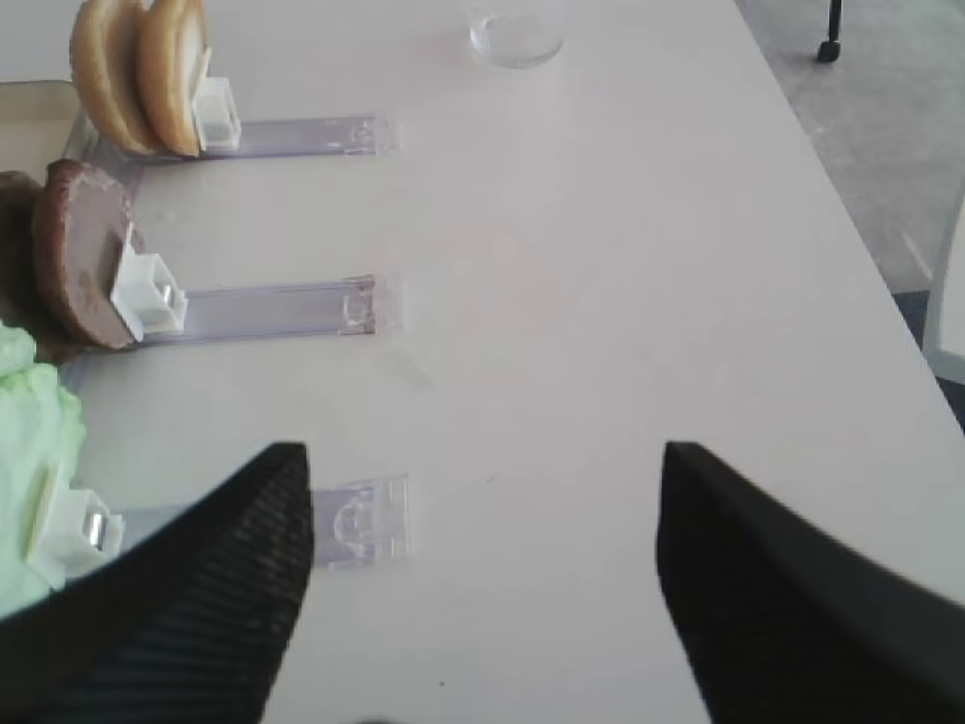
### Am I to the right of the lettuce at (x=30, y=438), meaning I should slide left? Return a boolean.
true

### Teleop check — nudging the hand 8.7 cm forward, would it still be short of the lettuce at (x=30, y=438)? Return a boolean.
true

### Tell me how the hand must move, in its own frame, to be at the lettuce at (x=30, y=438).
15.5 cm to the left, 5.7 cm down, 12.1 cm forward

